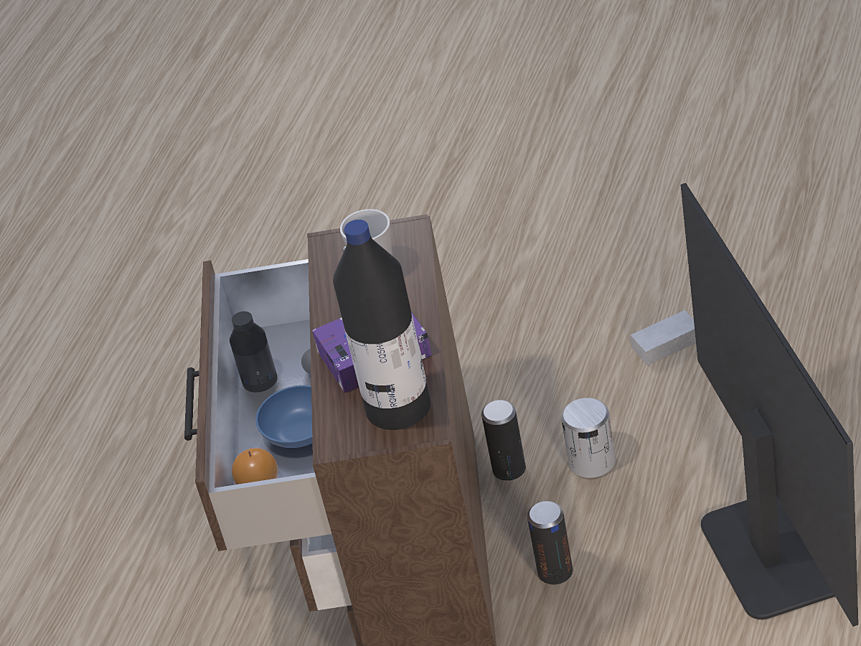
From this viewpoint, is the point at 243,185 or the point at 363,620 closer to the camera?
the point at 363,620

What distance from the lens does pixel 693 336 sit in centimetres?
341.7

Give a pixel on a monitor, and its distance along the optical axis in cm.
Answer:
[775, 446], 287.6 cm

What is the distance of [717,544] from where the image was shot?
3.09 meters

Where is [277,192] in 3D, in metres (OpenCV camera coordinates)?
(-0.288, -0.246, 3.910)

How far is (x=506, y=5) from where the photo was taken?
13.951 feet

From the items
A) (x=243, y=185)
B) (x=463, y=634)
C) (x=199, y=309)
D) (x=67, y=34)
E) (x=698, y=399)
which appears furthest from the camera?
(x=67, y=34)

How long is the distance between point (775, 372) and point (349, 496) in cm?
58.8

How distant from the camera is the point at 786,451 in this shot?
282.4 centimetres

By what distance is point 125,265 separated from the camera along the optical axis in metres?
3.82

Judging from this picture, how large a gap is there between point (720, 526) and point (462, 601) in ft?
1.48

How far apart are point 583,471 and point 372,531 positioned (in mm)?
536

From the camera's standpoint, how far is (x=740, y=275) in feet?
9.15

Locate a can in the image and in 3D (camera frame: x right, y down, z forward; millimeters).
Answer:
(588, 437), at (241, 175, 3178)

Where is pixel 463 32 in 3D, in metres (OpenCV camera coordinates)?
(0.067, -0.586, 4.203)

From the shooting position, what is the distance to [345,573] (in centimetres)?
285.2

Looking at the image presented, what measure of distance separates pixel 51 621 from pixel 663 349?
1.07 meters

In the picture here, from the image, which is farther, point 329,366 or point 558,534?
point 558,534

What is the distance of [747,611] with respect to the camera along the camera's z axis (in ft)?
9.81
